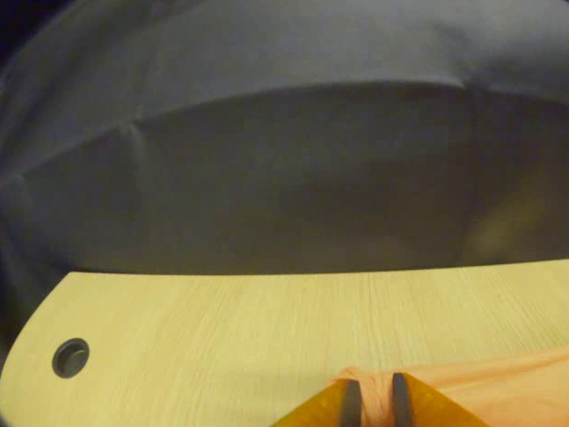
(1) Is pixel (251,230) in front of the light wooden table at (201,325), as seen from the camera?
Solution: no
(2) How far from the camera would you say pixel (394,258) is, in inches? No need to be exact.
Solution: About 11 in from the camera.
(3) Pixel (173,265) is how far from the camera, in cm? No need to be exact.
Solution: 33 cm or so.
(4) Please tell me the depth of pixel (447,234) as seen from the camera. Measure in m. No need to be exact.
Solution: 0.25 m from the camera.
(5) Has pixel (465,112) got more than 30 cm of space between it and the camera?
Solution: no
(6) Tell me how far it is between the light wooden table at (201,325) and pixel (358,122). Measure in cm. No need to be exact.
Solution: I'd say 24 cm.
